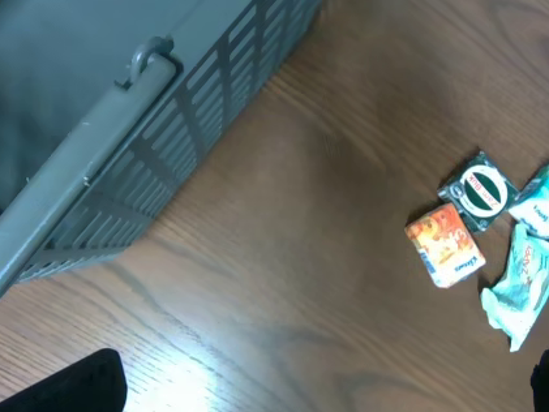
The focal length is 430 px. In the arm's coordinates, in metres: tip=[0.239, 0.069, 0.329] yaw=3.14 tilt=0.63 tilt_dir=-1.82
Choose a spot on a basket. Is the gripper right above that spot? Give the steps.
Basket: at (51, 104)
Going straight down, the gripper lands at: (265, 307)
Offset right in the picture ≈ -0.204 m
Offset up in the picture ≈ 0.186 m
Picture right, in the arm's axes = (cos(yaw), sin(yaw)) = (cos(3.14), sin(3.14)) = (-1.000, 0.002)
Picture up, in the arm's axes = (-sin(yaw), cos(yaw)) = (-0.002, -1.000)
Move = offset right × picture right + offset up × picture up = -0.204 × (-1.000, 0.002) + 0.186 × (-0.002, -1.000) = (0.204, -0.186) m
Target = tip + move = (0.239, 0.069) + (0.204, -0.186) = (0.443, -0.117) m
Length of the move = √(0.204² + (-0.186)²) = 0.276 m
Lined up (within 0.02 m)? 0.276 ≥ 0.02, so no
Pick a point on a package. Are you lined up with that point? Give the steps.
Package: at (440, 235)
Going straight down, the gripper lands at: (265, 307)
Offset right in the picture ≈ 0.172 m
Offset up in the picture ≈ 0.073 m
Picture right, in the arm's axes = (cos(yaw), sin(yaw)) = (cos(3.14), sin(3.14)) = (-1.000, 0.002)
Picture up, in the arm's axes = (-sin(yaw), cos(yaw)) = (-0.002, -1.000)
Move = offset right × picture right + offset up × picture up = 0.172 × (-1.000, 0.002) + 0.073 × (-0.002, -1.000) = (-0.172, -0.073) m
Target = tip + move = (0.239, 0.069) + (-0.172, -0.073) = (0.067, -0.004) m
Length of the move = √((-0.172)² + (-0.073)²) = 0.187 m
Lined up (within 0.02 m)? 0.187 ≥ 0.02, so no
